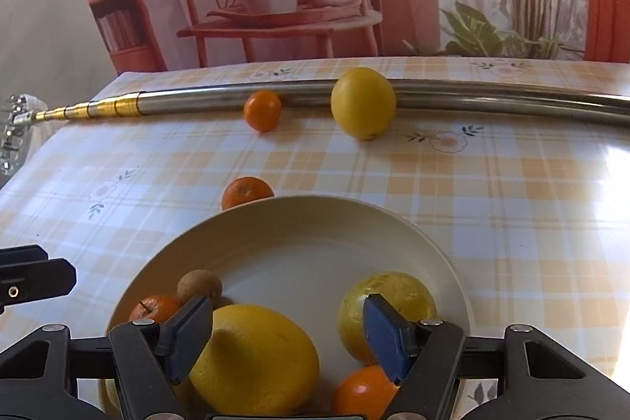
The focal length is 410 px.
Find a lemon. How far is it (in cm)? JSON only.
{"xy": [362, 103], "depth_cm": 31.4}
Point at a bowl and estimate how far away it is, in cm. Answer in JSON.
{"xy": [305, 222], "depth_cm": 26.3}
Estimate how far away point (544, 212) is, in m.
0.243
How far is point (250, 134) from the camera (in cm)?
39.1
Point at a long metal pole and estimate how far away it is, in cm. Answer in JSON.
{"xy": [471, 95], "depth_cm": 33.2}
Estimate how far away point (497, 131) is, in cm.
31.7
